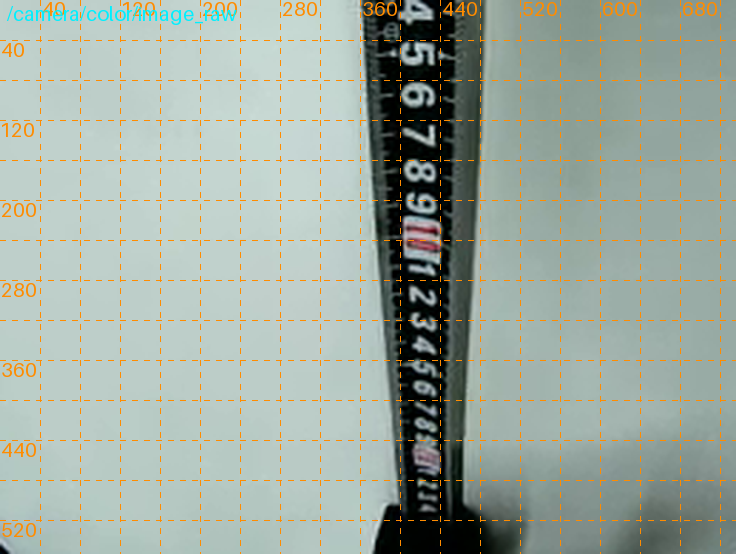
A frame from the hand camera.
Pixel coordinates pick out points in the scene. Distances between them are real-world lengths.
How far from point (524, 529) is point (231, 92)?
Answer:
234 millimeters.
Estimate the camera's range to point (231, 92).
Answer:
152 millimeters.
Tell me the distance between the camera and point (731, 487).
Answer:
244 millimeters.
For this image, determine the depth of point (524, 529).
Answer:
267 millimeters.
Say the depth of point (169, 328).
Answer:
207 millimeters.
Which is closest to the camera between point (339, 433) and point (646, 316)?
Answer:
Point (646, 316).
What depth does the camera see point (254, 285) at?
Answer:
189 millimeters.
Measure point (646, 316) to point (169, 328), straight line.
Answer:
162 millimeters.
